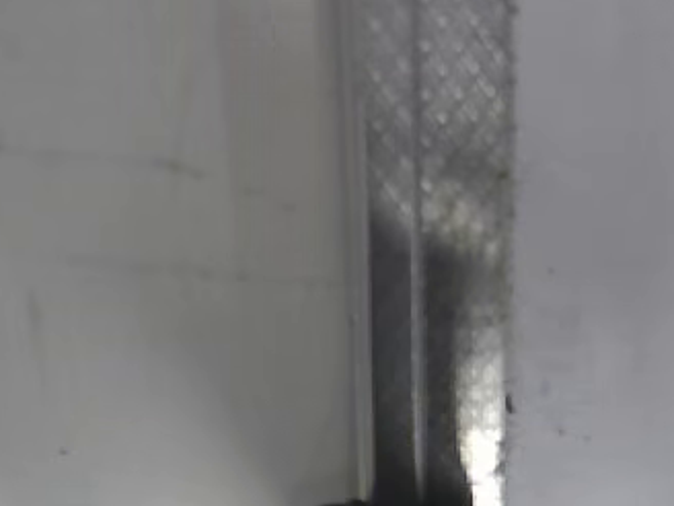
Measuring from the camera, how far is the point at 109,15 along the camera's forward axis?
0.107 meters

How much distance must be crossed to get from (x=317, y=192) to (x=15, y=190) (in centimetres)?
3.2

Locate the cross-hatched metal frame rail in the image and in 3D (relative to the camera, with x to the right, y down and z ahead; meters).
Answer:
[428,163], at (0.010, -0.010, 0.113)

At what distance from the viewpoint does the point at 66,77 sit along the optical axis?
108mm

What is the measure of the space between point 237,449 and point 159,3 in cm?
5.1

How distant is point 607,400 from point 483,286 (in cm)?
2.3

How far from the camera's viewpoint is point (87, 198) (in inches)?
4.36

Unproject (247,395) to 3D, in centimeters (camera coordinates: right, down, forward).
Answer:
(-1.0, 1.7, 11.8)

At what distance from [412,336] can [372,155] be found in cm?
2.2

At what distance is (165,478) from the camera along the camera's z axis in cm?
11.9

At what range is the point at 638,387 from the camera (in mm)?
125

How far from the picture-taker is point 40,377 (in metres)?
0.114

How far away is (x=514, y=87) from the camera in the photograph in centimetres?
11.4

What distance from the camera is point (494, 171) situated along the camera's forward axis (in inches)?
4.52

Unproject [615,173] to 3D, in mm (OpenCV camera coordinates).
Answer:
(33, -9, 118)
